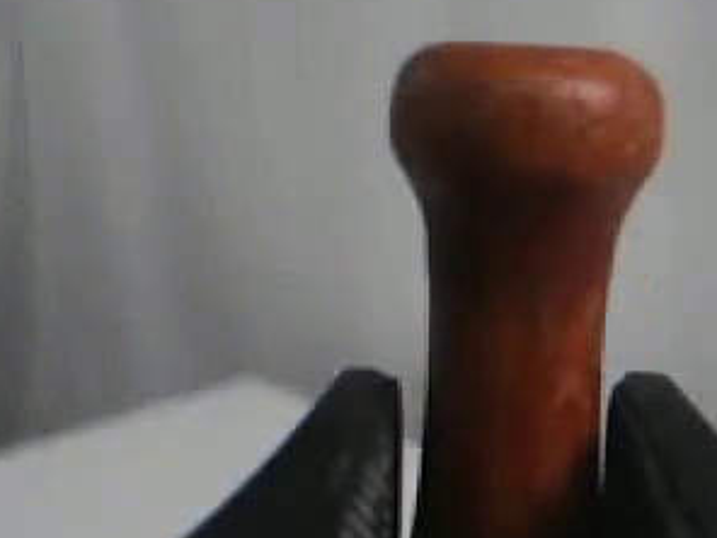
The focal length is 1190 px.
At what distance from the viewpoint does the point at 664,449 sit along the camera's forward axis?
0.319 ft

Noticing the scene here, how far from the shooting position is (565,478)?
10.7 centimetres

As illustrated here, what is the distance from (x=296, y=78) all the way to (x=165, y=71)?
16.1 cm

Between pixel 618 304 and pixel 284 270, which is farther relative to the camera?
pixel 284 270

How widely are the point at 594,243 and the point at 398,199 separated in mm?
770

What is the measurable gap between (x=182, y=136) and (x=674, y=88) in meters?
0.471

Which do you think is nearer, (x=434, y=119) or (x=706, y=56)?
(x=434, y=119)

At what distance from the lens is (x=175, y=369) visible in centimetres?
110.5

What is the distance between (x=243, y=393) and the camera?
100.4cm

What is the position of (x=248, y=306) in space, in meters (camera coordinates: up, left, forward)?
(-0.031, 0.091, 1.017)

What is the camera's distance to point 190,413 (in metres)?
0.969

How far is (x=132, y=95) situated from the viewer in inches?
42.27

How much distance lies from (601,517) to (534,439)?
0.013 m

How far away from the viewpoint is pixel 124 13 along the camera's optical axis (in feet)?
3.464

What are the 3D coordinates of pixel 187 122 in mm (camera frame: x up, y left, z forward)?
(125, 144, 1027)

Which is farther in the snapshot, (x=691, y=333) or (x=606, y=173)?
(x=691, y=333)

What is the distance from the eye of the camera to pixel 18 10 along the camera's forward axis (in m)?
1.178

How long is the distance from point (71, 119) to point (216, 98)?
218 millimetres

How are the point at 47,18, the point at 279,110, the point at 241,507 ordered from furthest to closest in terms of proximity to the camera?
1. the point at 47,18
2. the point at 279,110
3. the point at 241,507

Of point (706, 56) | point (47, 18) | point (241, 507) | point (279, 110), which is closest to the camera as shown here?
point (241, 507)

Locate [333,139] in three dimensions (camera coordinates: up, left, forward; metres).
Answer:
(0.099, 0.019, 0.909)

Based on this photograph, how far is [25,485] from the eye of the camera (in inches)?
34.02

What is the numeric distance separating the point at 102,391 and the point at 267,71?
1.336 ft
